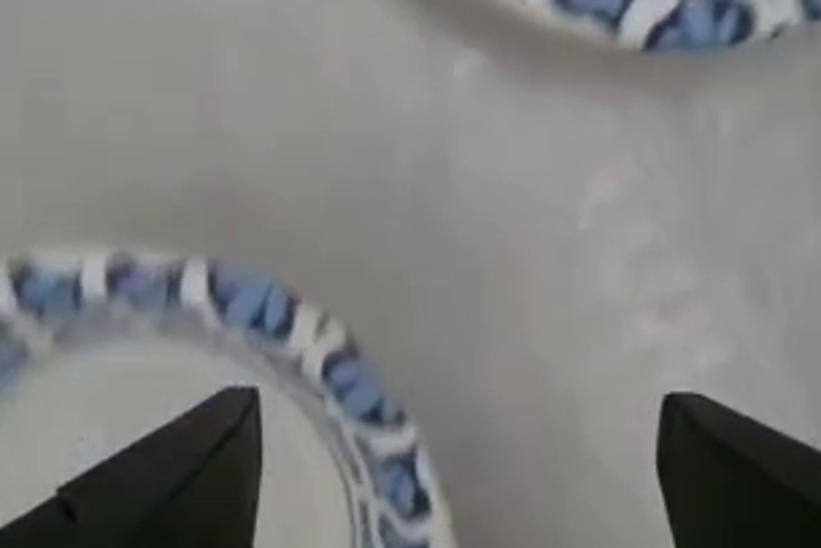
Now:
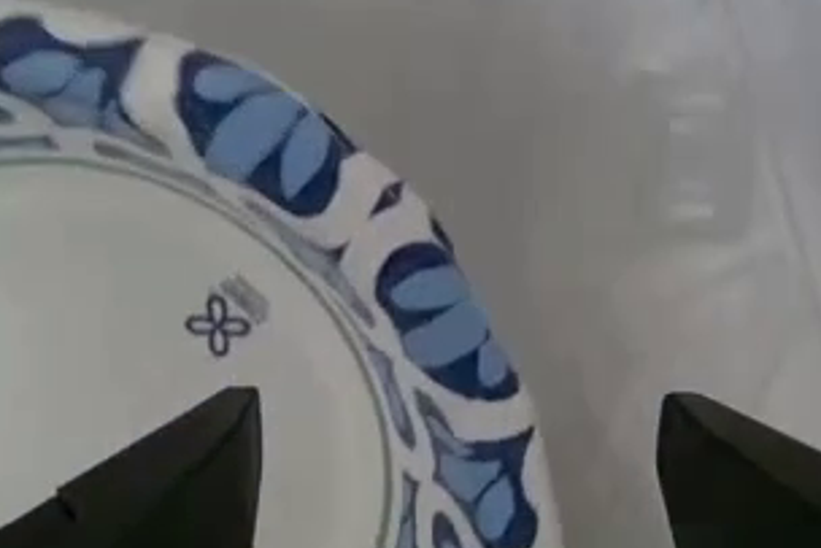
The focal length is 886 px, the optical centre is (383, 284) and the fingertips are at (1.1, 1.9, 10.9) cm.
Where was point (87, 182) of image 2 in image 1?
[147, 349]
